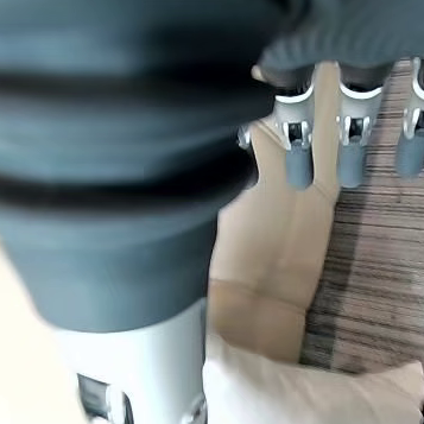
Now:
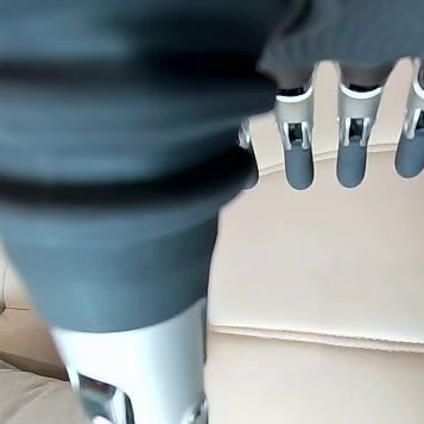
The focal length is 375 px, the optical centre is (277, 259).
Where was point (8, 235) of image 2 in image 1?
on the gripper
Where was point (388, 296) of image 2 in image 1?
hidden
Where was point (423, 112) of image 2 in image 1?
on the gripper
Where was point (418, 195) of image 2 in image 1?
hidden
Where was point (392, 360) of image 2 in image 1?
hidden
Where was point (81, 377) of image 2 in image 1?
on the gripper
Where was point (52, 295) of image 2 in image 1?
on the gripper
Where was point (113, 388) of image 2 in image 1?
on the gripper
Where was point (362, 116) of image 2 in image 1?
on the gripper
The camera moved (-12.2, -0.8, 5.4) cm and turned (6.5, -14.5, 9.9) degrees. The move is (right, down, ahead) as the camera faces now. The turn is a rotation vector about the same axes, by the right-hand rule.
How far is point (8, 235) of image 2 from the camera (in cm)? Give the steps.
Match in image 1: it moves with the camera, so can't triangulate
Estimated depth ≈ 5.5 cm
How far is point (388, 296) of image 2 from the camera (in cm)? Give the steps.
Match in image 1: hidden, so can't triangulate
Estimated depth ≈ 35.6 cm
